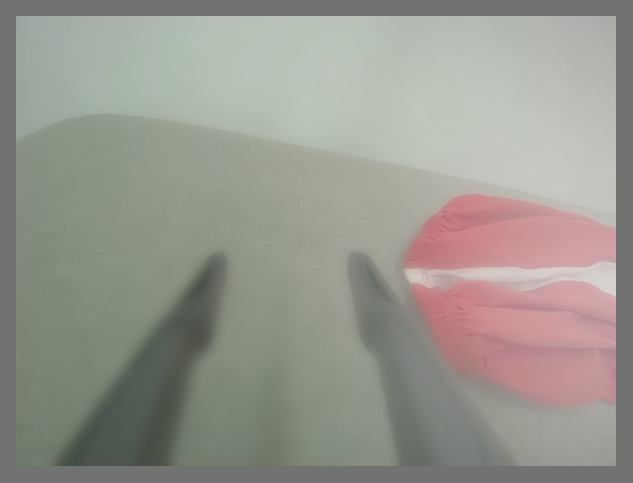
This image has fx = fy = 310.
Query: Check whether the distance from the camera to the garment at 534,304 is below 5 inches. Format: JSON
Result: {"estimate": false}
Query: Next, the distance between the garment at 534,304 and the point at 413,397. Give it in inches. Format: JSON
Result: {"estimate_in": 7.6}
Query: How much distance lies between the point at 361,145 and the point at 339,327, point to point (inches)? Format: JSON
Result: {"estimate_in": 20.6}
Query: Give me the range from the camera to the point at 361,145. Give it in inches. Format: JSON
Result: {"estimate_in": 25.5}
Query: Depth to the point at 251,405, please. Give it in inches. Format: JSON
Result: {"estimate_in": 6.1}
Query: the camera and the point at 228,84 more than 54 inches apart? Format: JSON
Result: {"estimate": false}
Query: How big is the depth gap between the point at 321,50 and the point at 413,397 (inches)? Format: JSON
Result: {"estimate_in": 19.0}
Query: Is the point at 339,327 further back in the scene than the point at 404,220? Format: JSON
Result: {"estimate": false}
